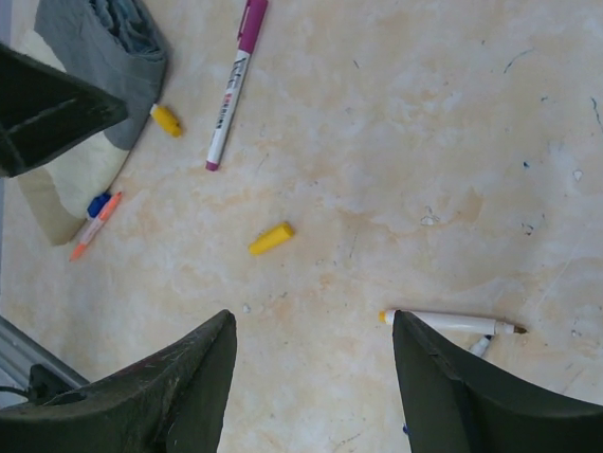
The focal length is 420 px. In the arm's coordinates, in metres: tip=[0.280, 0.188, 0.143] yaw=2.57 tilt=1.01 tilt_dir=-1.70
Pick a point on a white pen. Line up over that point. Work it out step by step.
White pen: pixel (445, 323)
Going straight down, the gripper lands at: (435, 290)
Error right in the picture ≈ 0.008 m
Error up in the picture ≈ -0.018 m
Picture right, in the arm's axes = (cos(yaw), sin(yaw)) = (cos(2.57), sin(2.57)) = (-0.841, 0.541)
Picture up, in the arm's axes = (-sin(yaw), cos(yaw)) = (-0.541, -0.841)
Move = error right * picture right + error up * picture up = 0.008 * (-0.841, 0.541) + (-0.018) * (-0.541, -0.841) = (0.003, 0.019) m
Target = tip + move = (0.280, 0.188) + (0.003, 0.019) = (0.283, 0.207) m
Length of the move = sqrt(0.003^2 + 0.019^2) = 0.019 m
Already lined up (within 0.02 m)? 0.019 < 0.02, so yes
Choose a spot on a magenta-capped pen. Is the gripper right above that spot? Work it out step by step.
Magenta-capped pen: pixel (226, 111)
Going straight down, the gripper lands at: (435, 290)
Error right in the picture ≈ -0.170 m
Error up in the picture ≈ 0.139 m
Picture right, in the arm's axes = (cos(yaw), sin(yaw)) = (cos(2.57), sin(2.57)) = (-0.841, 0.541)
Picture up, in the arm's axes = (-sin(yaw), cos(yaw)) = (-0.541, -0.841)
Move = error right * picture right + error up * picture up = -0.170 * (-0.841, 0.541) + 0.139 * (-0.541, -0.841) = (0.068, -0.209) m
Target = tip + move = (0.280, 0.188) + (0.068, -0.209) = (0.348, -0.021) m
Length of the move = sqrt(0.068^2 + (-0.209)^2) = 0.220 m
Lined up (within 0.02 m)? 0.220 >= 0.02, so no
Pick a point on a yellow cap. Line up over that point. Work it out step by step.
Yellow cap: pixel (280, 233)
Going straight down, the gripper lands at: (435, 290)
Error right in the picture ≈ -0.115 m
Error up in the picture ≈ 0.038 m
Picture right, in the arm's axes = (cos(yaw), sin(yaw)) = (cos(2.57), sin(2.57)) = (-0.841, 0.541)
Picture up, in the arm's axes = (-sin(yaw), cos(yaw)) = (-0.541, -0.841)
Move = error right * picture right + error up * picture up = -0.115 * (-0.841, 0.541) + 0.038 * (-0.541, -0.841) = (0.076, -0.094) m
Target = tip + move = (0.280, 0.188) + (0.076, -0.094) = (0.356, 0.094) m
Length of the move = sqrt(0.076^2 + (-0.094)^2) = 0.121 m
Already lined up (within 0.02 m)? 0.121 >= 0.02, so no
